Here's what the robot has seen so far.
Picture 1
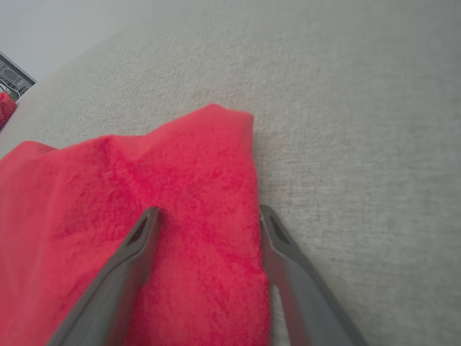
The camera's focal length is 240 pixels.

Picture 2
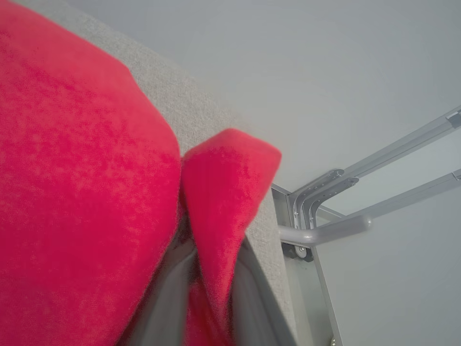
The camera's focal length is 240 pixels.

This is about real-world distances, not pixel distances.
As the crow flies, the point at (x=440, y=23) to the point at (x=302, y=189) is 44.9 cm.
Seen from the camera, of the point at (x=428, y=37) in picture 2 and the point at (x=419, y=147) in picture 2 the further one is the point at (x=419, y=147) in picture 2.
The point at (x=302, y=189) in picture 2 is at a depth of 73.0 cm.
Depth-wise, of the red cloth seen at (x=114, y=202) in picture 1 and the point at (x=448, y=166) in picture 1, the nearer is the point at (x=448, y=166) in picture 1.
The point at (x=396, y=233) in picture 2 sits 51.8 cm from the camera.
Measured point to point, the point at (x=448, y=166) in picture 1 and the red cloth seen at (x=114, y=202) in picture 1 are 11.8 cm apart.
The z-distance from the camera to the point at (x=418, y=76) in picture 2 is 46.7 cm.
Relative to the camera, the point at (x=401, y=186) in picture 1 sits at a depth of 7.4 cm.
